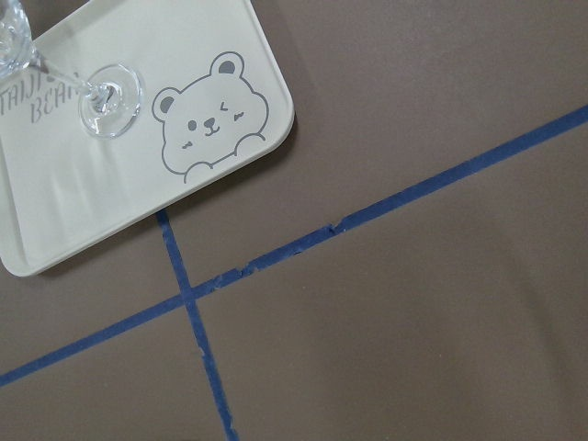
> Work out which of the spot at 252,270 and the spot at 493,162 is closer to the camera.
spot at 493,162
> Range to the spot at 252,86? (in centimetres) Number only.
34.7
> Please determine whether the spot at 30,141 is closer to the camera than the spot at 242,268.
no
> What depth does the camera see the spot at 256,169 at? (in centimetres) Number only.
33.8
